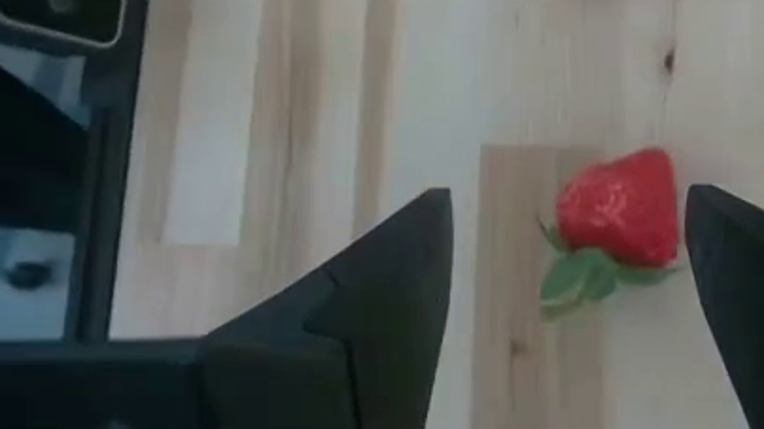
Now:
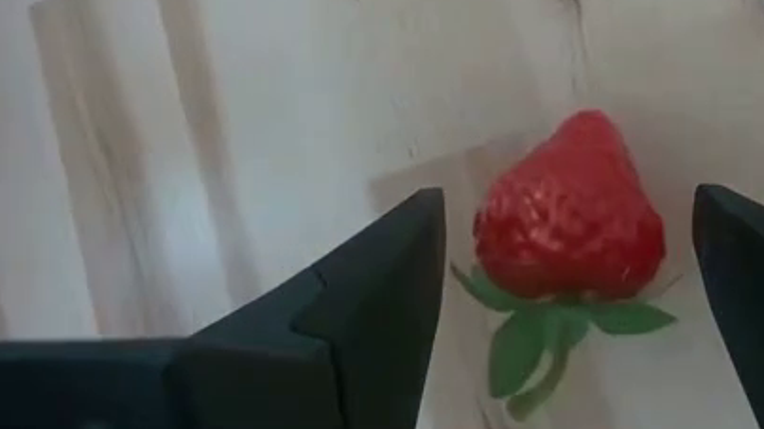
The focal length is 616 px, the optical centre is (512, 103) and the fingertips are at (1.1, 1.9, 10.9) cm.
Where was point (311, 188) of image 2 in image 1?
[440, 139]
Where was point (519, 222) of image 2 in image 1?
[598, 200]
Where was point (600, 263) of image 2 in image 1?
[640, 242]
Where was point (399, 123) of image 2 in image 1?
[518, 116]
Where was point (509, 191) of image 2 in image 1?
[597, 180]
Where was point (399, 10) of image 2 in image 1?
[545, 39]
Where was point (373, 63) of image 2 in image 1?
[513, 68]
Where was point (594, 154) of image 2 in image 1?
[654, 175]
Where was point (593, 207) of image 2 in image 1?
[646, 207]
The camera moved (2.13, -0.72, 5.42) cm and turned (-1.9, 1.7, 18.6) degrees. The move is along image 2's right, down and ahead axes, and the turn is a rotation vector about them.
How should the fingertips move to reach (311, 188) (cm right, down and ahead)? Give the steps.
Match in image 1: (440, 139)
Lens distortion: small
With the camera's turn undone = (440, 139) rotated by (1.9, -1.7, -18.6) degrees = (434, 143)
Disparity in x = 434 - 311 = 123 px
Pixels from centre = 434 - 512 = -78 px
Depth = (focal length * move right - pixels from centre * move ahead) / disparity = (616 * 2.13 - (-78) * 5.42) / 123 = (1312.08 - (-422.76)) / 123 = 1734.84 / 123 = 14.1 cm
Right of the camera = (x - centre x) * depth / focal length = (311 - 512) * 14.1 / 616 = -4.6 cm
Down from the camera = (y - centre y) * depth / focal length = (188 - 103) * 14.1 / 616 = 1.9 cm
Offset = (right, down, depth) - fingertips = (-4.6, 1.9, 14.1) - (1.1, 1.9, 10.9) = (-5.7, 0.0, 3.2) cm
Between the fingers? no
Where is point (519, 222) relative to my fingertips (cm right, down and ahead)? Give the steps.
Match in image 1: (598, 200)
Lens distortion: small
With the camera's turn undone = (598, 200) rotated by (1.9, -1.7, -18.6) degrees = (602, 150)
Disparity in x = 602 - 519 = 83 px
Pixels from centre = 602 - 512 = 90 px
Depth = (focal length * move right - pixels from centre * move ahead) / disparity = (616 * 2.13 - 90 * 5.42) / 83 = (1312.08 - 487.8) / 83 = 824.28 / 83 = 9.9 cm
Right of the camera = (x - centre x) * depth / focal length = (519 - 512) * 9.9 / 616 = 0.1 cm
Down from the camera = (y - centre y) * depth / focal length = (222 - 103) * 9.9 / 616 = 1.9 cm
Offset = (right, down, depth) - fingertips = (0.1, 1.9, 9.9) - (1.1, 1.9, 10.9) = (-1.0, 0.0, -1.0) cm
Between the fingers? yes
